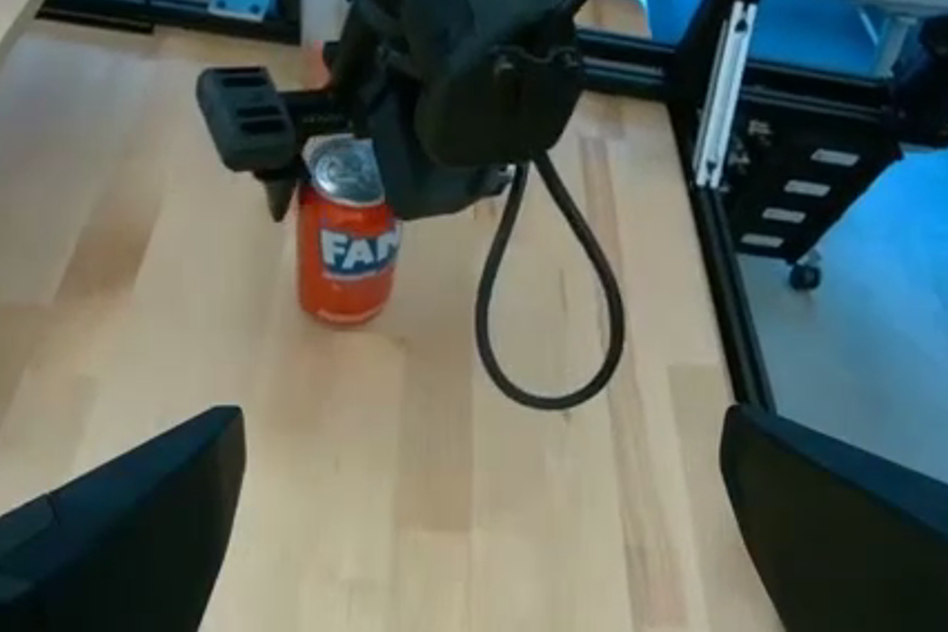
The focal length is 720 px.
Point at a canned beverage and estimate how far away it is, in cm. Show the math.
Location: (346, 216)
Edges: (297, 231), (397, 231)
Size in the image = 397 − 297 = 100 px
Physical size ≈ 5.9 cm
Distance from the camera = focal length × physical size ÷ size in the image = 720 × 5.9 ÷ 100 = 42.5 cm
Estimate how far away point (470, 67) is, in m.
0.251
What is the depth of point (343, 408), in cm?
45.8
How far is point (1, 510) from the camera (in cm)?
39.3
